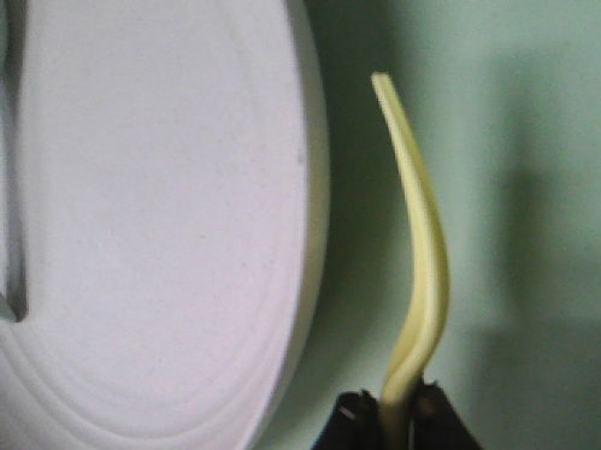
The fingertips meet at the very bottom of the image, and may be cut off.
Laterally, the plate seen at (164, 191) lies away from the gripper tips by 72 mm left.
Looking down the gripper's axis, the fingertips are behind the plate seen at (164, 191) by 87 mm.
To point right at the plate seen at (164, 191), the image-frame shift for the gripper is up.
